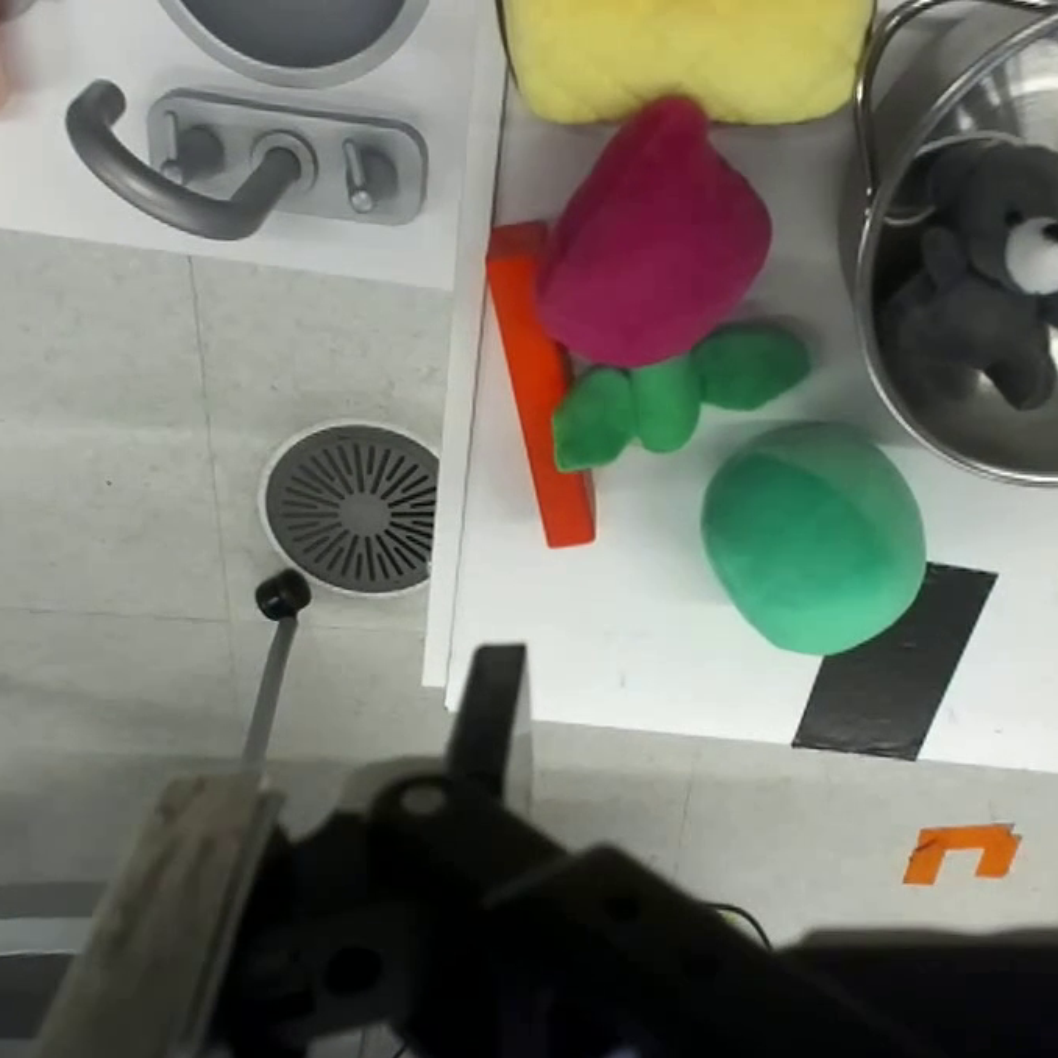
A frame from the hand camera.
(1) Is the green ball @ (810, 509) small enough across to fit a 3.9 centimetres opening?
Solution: no
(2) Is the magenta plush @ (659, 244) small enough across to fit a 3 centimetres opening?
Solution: no
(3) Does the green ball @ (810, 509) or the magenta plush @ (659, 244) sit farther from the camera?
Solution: I think the green ball.
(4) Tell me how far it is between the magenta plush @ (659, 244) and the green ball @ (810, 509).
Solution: Approximately 8.9 centimetres.
